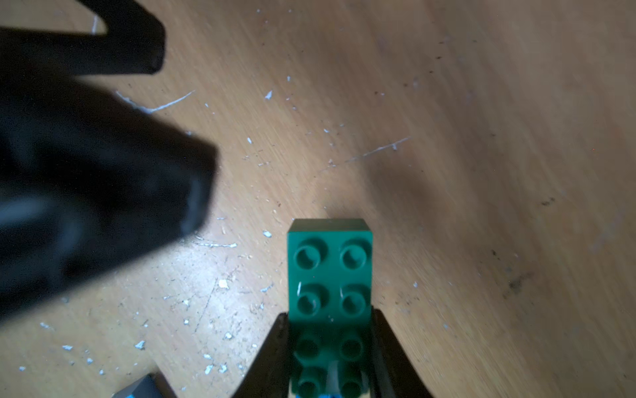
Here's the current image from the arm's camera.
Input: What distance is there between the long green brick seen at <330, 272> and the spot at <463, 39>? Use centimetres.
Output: 22.9
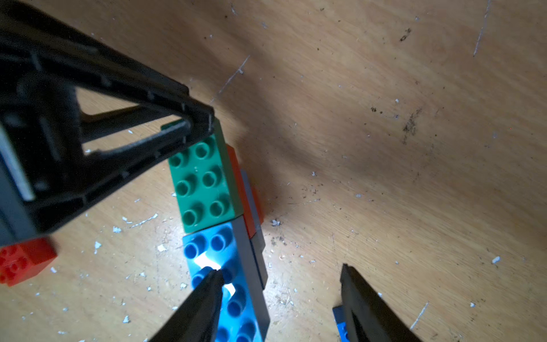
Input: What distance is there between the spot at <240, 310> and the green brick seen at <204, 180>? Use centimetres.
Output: 6.9
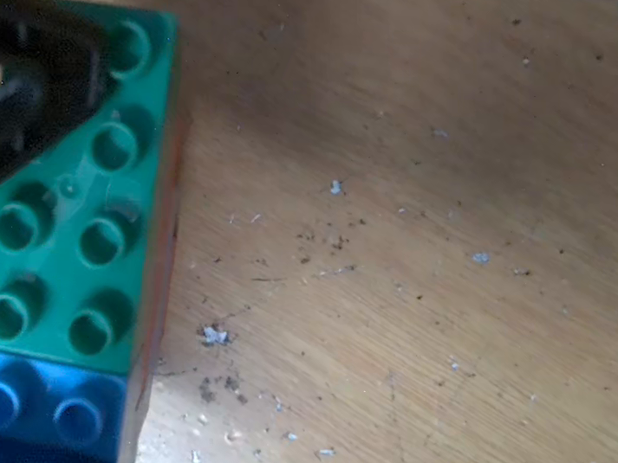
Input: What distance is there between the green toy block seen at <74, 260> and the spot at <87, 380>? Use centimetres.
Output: 2.1
